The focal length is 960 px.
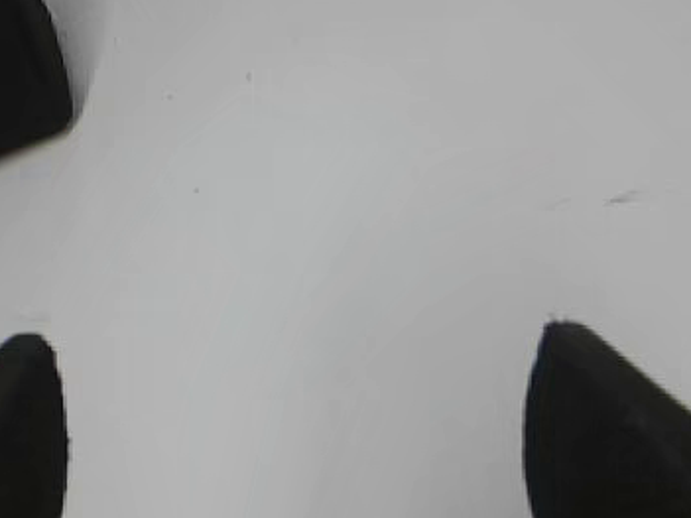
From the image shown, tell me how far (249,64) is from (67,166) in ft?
0.302

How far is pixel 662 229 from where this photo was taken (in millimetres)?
376

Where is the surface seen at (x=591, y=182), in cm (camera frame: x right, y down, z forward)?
(9.8, -3.1, 38.9)

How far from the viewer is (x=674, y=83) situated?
1.351ft

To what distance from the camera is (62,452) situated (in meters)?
0.118

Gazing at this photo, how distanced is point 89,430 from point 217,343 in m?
0.055

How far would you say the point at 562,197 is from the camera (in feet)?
1.265

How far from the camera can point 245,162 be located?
1.317 feet

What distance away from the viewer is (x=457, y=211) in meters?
0.384

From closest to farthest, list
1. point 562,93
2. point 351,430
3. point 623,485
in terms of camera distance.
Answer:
point 623,485 < point 351,430 < point 562,93

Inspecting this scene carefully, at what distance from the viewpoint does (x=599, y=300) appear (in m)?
0.363

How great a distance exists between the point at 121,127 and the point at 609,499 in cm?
34.9

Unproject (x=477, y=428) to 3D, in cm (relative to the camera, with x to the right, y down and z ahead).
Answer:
(4.5, 5.8, 34.0)

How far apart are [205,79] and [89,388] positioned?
0.150 metres

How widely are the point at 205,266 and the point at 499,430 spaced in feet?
0.415

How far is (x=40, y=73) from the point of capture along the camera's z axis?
35.9 cm

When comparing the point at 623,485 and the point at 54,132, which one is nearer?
the point at 623,485

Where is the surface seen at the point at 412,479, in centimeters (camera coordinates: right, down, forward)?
(2.2, 7.4, 33.2)

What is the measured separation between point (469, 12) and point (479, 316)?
154mm

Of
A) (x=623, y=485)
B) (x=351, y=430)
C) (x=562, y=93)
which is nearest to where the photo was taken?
(x=623, y=485)

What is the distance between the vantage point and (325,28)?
0.438 m

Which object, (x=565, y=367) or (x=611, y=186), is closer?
(x=565, y=367)

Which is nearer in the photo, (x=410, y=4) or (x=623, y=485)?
(x=623, y=485)
